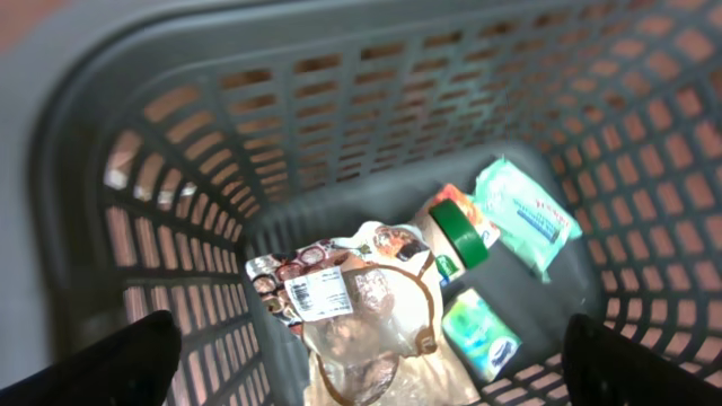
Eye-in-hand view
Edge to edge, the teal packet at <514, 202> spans 7.0 cm.
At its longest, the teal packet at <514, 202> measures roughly 11.3 cm.
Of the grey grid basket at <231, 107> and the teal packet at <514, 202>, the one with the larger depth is the teal packet.
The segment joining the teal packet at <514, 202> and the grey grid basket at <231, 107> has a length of 30.8 cm.
